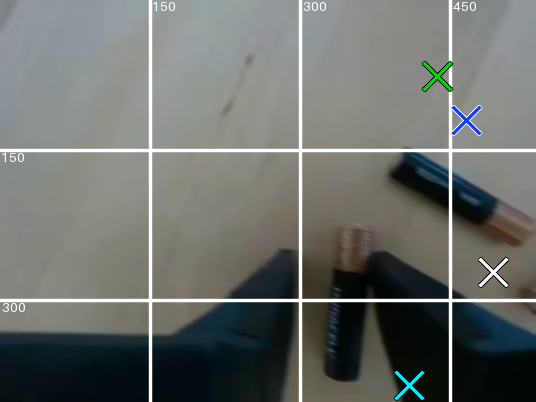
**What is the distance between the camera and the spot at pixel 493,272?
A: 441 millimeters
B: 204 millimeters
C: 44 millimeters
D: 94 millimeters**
D

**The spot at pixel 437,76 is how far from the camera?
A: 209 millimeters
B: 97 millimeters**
B

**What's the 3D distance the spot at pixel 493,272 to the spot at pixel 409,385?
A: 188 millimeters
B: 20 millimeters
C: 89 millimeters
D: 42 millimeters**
D

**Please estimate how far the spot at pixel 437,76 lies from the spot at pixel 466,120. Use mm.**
14 millimeters

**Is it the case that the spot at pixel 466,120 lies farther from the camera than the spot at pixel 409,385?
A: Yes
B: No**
A

